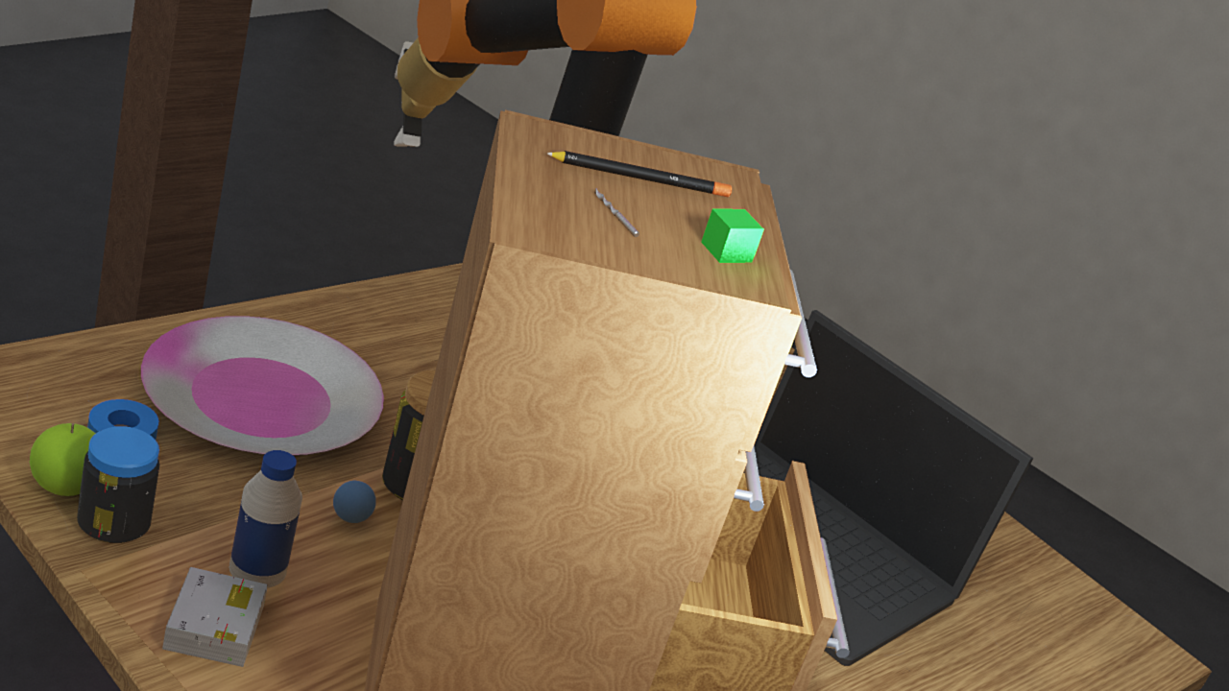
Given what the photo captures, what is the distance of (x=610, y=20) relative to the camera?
1.483 meters

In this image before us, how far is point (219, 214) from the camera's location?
157.62 inches

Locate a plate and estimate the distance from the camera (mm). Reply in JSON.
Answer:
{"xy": [262, 385], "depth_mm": 1825}

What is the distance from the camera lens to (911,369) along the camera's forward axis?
13.715 ft

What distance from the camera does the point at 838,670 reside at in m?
1.679

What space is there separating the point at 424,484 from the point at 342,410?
0.579m

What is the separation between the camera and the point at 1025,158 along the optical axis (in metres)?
3.838

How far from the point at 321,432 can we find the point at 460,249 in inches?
95.54

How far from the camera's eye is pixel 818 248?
427.6 centimetres

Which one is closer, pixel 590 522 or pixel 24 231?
pixel 590 522

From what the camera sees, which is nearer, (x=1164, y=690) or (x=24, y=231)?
(x=1164, y=690)

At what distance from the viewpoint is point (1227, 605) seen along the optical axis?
12.216 ft

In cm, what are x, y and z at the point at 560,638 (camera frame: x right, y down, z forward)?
(-4.3, 23.3, 131.6)

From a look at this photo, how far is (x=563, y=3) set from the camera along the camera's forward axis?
1.539 meters

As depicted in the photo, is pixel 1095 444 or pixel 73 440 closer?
pixel 73 440

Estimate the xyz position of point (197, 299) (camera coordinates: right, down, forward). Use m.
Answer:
(-0.824, -0.090, 3.265)

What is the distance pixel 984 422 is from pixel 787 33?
109.4cm

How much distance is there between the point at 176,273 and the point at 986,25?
191.6 centimetres
